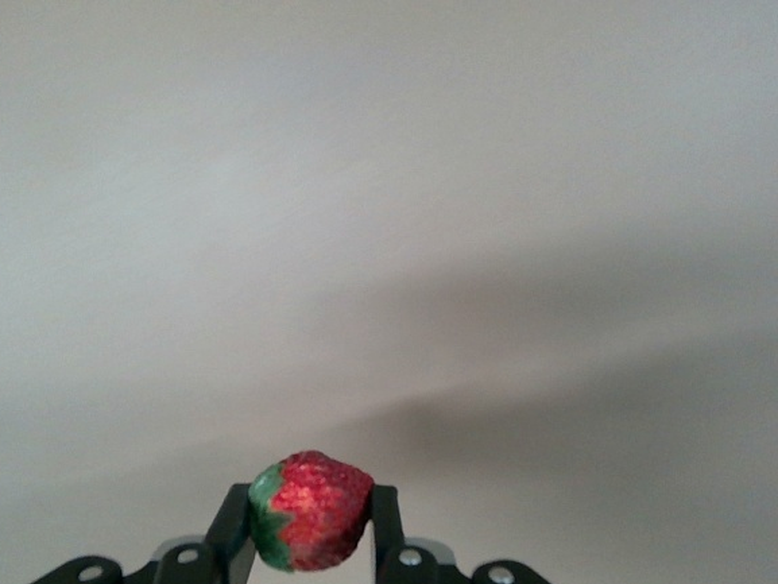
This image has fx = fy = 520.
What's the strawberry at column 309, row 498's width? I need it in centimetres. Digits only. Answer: 3.2
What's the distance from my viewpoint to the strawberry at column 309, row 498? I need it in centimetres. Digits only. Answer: 13.8
